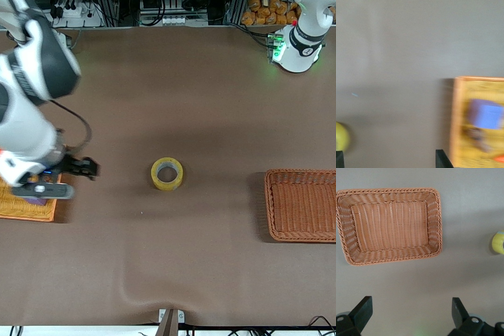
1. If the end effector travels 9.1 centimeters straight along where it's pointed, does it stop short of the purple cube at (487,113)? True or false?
True.
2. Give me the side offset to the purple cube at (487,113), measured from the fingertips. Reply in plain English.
Roughly 23.3 centimeters right for the purple cube at (487,113).
